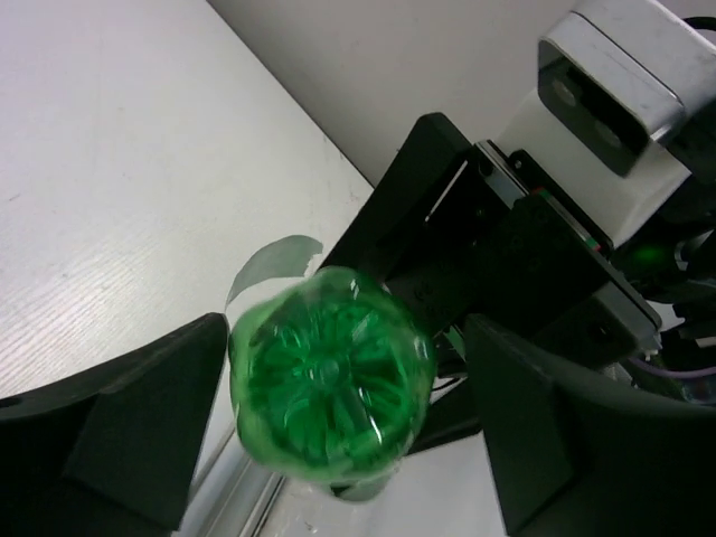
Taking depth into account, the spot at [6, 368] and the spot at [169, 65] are 15.4 inches apart.
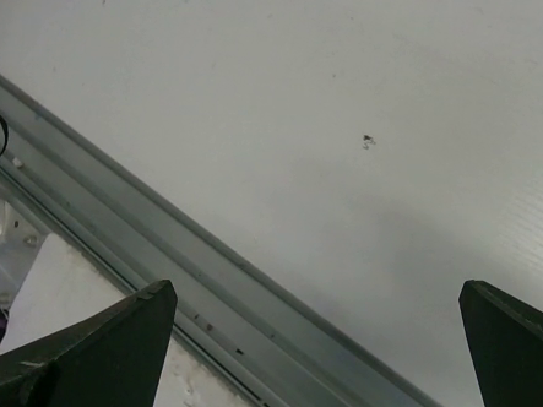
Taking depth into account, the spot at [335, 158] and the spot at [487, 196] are 4.0 inches apart.
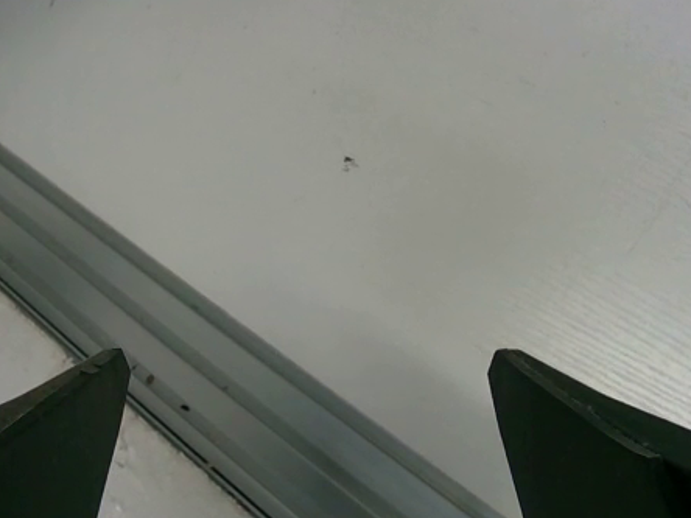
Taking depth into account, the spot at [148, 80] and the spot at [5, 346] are 8.2 inches apart.
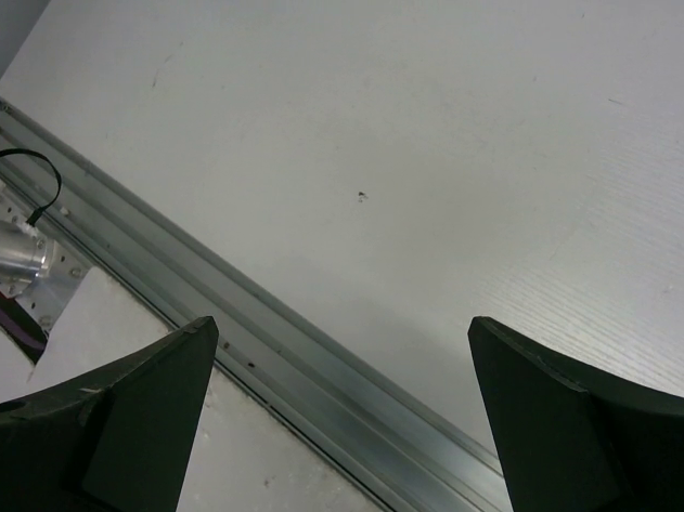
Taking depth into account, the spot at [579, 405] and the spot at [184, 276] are 15.4 inches apart.
